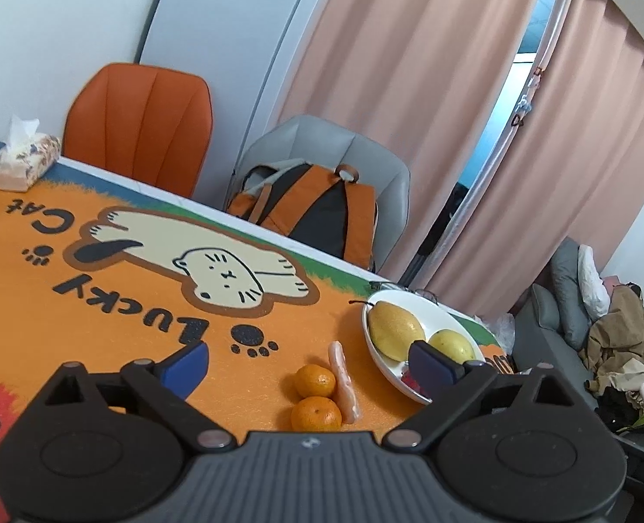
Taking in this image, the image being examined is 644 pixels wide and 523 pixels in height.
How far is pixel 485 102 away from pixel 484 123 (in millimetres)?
113

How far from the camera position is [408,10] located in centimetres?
112.2

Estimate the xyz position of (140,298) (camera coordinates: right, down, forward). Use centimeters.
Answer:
(-19.8, 4.0, 31.4)

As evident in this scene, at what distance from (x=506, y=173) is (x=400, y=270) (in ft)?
2.68

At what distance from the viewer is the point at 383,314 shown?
38.1 centimetres

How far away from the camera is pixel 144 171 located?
36.21 inches

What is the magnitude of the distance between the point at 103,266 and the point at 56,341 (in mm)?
124

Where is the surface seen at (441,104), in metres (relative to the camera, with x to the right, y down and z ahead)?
(0.578, -0.753, 1.352)

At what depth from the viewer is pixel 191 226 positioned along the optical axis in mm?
465

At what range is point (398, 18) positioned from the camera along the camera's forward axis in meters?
1.15

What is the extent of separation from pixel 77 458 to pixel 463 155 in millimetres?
1727

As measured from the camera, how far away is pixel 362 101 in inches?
54.17

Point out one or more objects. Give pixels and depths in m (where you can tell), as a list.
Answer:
- orange cat mat (95, 281): 0.299 m
- tissue box (23, 161)

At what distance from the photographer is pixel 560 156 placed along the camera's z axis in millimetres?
1387

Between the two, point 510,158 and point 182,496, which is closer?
point 182,496

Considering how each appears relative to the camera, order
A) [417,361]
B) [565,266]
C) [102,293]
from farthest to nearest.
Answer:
[565,266] > [102,293] > [417,361]

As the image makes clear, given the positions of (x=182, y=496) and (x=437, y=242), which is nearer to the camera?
(x=182, y=496)

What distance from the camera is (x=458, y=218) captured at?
1638 millimetres
